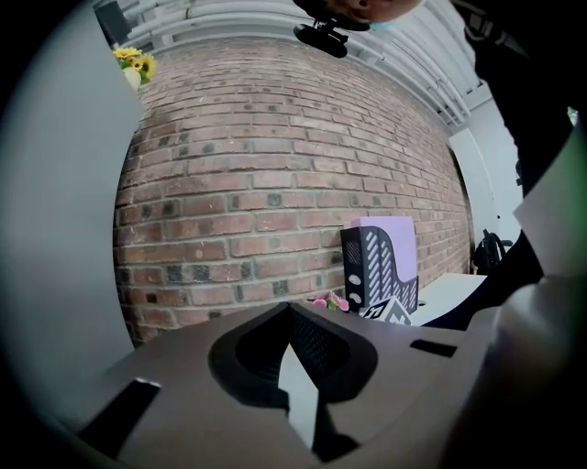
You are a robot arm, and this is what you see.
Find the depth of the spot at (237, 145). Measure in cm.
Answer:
Around 35.2 cm.
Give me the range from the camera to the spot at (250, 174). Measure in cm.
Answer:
The camera is 35.6 cm from the spot at (250, 174).
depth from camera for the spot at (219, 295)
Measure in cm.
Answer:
Its depth is about 31.2 cm.
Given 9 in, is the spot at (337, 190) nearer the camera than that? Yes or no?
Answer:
No.
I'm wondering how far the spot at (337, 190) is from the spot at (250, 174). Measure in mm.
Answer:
The distance is about 268 mm.
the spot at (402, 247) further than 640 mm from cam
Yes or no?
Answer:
No.
